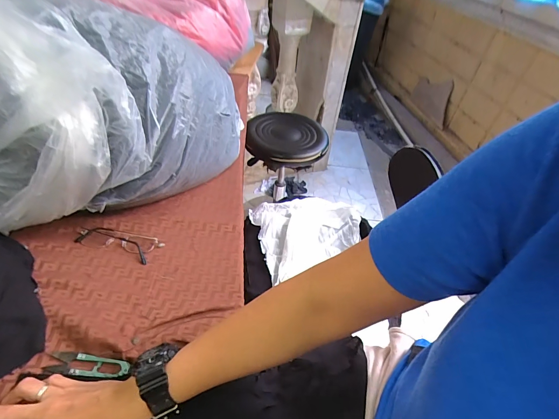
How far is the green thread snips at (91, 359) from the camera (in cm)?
38.2
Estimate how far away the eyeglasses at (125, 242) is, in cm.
51.8
